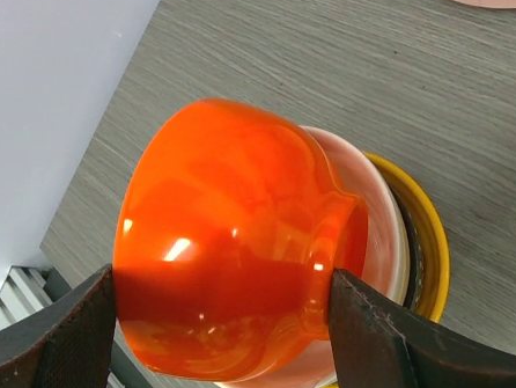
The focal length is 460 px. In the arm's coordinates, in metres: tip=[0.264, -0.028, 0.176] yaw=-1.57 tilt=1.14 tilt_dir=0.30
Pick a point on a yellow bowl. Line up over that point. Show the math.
Yellow bowl: at (429, 229)
Where the gripper would land: (226, 281)
Error right in the image ≈ 0.051 m
Error up in the image ≈ 0.026 m
Image right, in the arm's axes = (cos(yaw), sin(yaw)) = (cos(-1.57), sin(-1.57)) = (0.001, -1.000)
Image up, in the arm's axes = (-sin(yaw), cos(yaw)) = (1.000, 0.001)
Move = error right × image right + error up × image up = 0.051 × (0.001, -1.000) + 0.026 × (1.000, 0.001) = (0.026, -0.051) m
Goal = tip + move = (0.264, -0.028) + (0.026, -0.051) = (0.290, -0.079) m
Distance to move = √(0.026² + (-0.051)²) = 0.057 m
Lined up before moving (within 0.02 m)? 0.057 ≥ 0.02, so no
